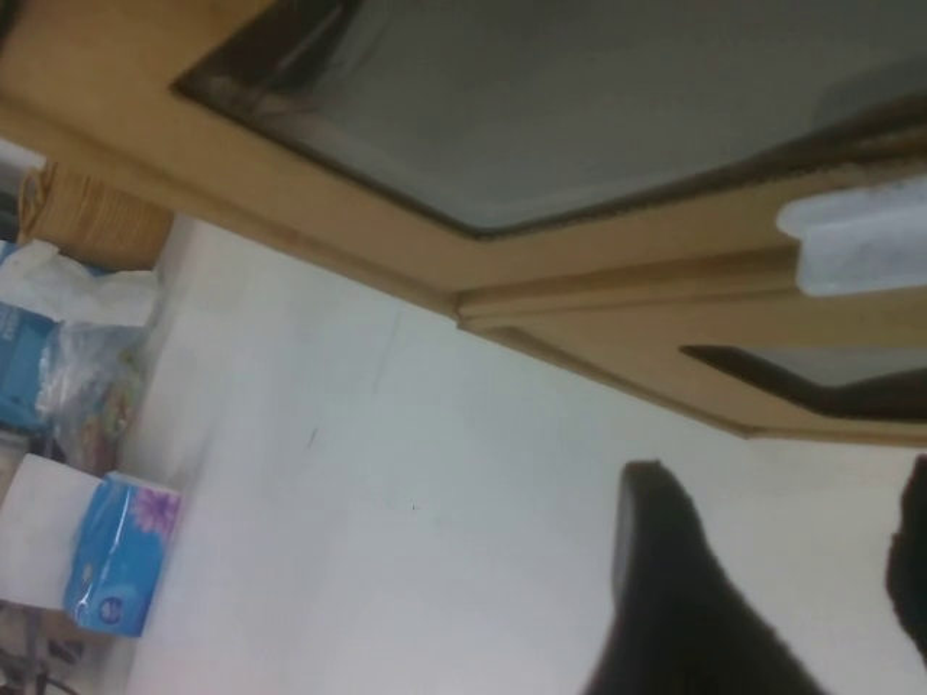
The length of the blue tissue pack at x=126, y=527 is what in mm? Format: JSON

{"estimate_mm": 138}

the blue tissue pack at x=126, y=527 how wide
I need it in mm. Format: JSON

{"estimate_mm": 88}

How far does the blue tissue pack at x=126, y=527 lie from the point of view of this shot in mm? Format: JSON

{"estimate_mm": 831}

